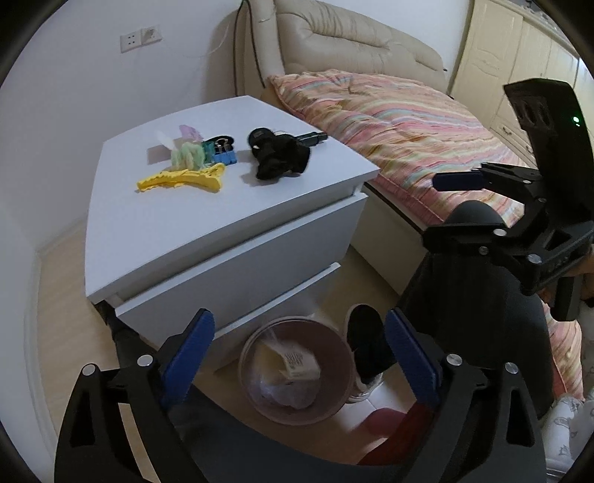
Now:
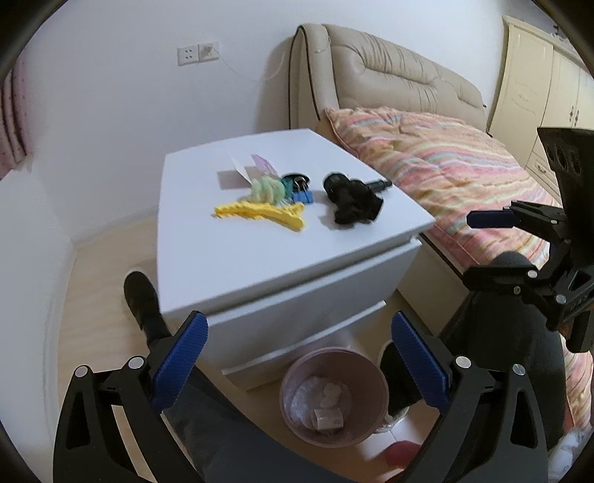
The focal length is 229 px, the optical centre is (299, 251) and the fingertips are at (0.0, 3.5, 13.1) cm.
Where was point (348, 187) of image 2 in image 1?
[271, 141]
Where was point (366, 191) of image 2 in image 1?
[288, 140]
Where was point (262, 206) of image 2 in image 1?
[181, 172]
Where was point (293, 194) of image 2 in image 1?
[214, 156]
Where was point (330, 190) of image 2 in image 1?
[254, 146]
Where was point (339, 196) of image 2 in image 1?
[261, 151]
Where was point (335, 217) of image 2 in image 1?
[256, 173]
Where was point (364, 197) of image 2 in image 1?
[286, 147]
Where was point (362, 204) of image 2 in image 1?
[285, 155]
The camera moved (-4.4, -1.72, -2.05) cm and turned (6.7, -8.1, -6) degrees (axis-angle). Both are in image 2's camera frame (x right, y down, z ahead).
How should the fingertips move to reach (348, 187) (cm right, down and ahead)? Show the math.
In image 1: (271, 141)
Lens distortion: too large to triangulate
Depth: about 25.5 cm
Right of the camera: about 5.7 cm
Down from the camera: about -7.4 cm
Offset = (right, down, depth) - fingertips = (5.7, -7.4, 25.5) - (0.0, 3.5, 13.1) = (5.7, -10.9, 12.4) cm
Would closing now pinch that exact spot? no
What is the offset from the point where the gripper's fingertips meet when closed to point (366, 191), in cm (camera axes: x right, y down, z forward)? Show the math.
In image 1: (288, 140)
Lens distortion: too large to triangulate
Depth: about 23.9 cm
Right of the camera: about 7.3 cm
Down from the camera: about -6.6 cm
Offset = (right, down, depth) - fingertips = (7.3, -6.6, 23.9) - (0.0, 3.5, 13.1) = (7.3, -10.1, 10.8) cm
Would closing now pinch that exact spot? no
